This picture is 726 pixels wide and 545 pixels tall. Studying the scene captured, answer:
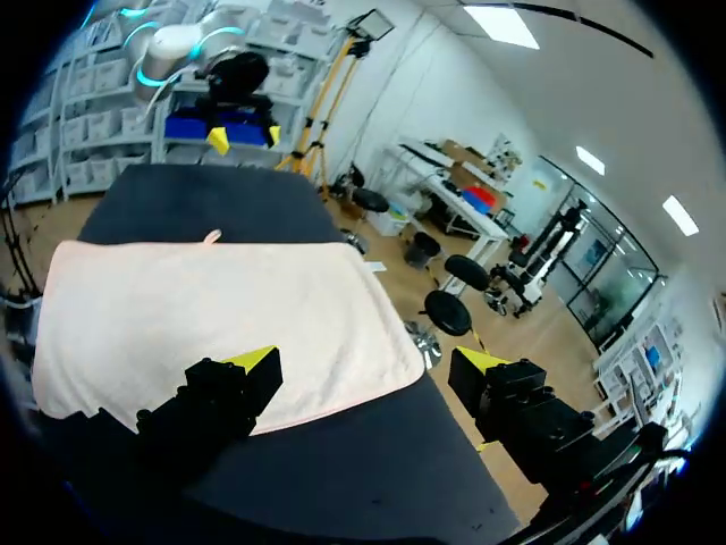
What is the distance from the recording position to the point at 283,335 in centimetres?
34.1

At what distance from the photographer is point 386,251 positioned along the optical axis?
2008 millimetres

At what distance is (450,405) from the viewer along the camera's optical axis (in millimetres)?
1169

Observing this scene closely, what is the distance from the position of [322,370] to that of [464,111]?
2.910 meters

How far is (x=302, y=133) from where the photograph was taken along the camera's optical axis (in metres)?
1.571

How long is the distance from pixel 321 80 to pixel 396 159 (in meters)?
1.089

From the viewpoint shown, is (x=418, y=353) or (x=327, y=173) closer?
(x=418, y=353)

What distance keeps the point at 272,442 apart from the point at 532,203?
471.7cm

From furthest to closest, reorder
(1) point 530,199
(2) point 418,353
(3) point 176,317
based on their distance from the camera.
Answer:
1. (1) point 530,199
2. (2) point 418,353
3. (3) point 176,317

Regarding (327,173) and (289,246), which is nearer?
(289,246)

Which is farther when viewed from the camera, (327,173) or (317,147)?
(327,173)

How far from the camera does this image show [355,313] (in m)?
0.434

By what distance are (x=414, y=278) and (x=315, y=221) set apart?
1395mm

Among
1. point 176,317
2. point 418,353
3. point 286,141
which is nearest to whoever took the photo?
point 176,317

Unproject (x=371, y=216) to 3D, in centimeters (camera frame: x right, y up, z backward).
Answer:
(2.4, 50.3, -216.4)

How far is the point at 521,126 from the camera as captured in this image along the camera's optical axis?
2504 millimetres

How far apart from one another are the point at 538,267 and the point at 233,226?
262.2 centimetres

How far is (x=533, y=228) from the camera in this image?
11.698 feet

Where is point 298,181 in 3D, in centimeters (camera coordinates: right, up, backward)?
(-23.3, 29.9, -73.3)

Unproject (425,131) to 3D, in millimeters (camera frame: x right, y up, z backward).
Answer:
(611, 1496, -2197)

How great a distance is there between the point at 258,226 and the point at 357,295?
10.66 inches

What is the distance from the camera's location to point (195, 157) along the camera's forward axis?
4.097ft

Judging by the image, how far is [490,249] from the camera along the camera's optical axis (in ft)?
5.180
